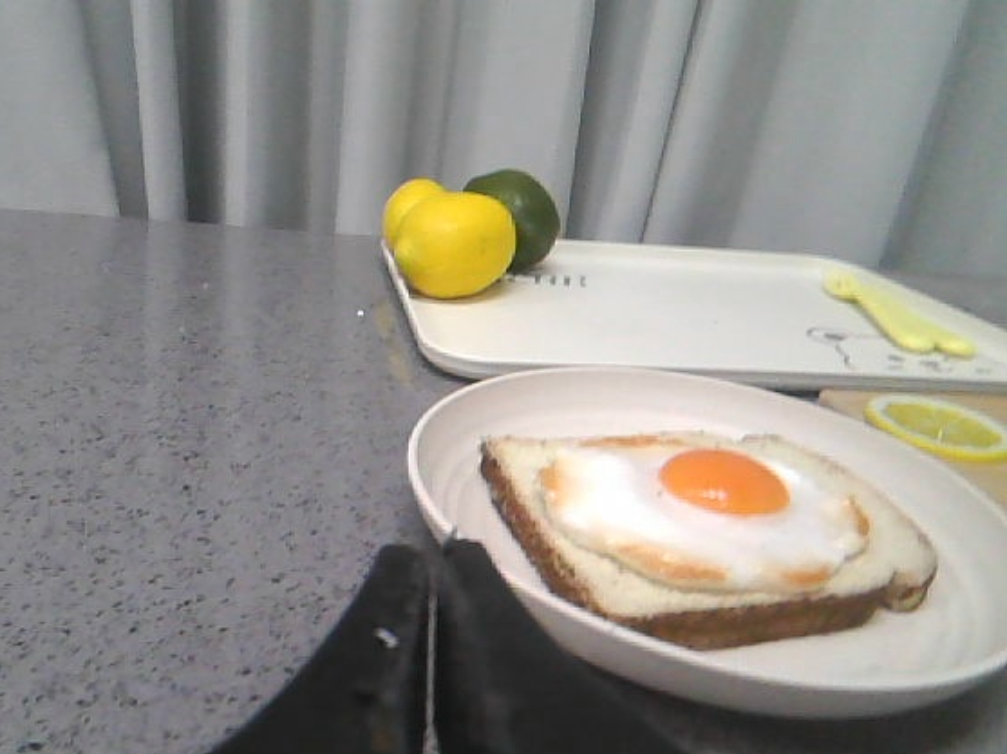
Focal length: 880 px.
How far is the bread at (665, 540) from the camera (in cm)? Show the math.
True span ≈ 13.3 cm
Edge pixels: (517, 540), (926, 540)
Span in the image = 926 − 517 = 409 px
Depth = focal length × true span / span in the image = 880 × 13.3 / 409 = 28.6 cm
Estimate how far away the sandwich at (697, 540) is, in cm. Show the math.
True span ≈ 13.5 cm
Edge pixels: (516, 540), (928, 540)
Span in the image = 928 − 516 = 412 px
Depth = focal length × true span / span in the image = 880 × 13.5 / 412 = 28.8 cm
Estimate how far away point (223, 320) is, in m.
0.48
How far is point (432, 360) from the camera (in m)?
0.43
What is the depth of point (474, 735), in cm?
8.1
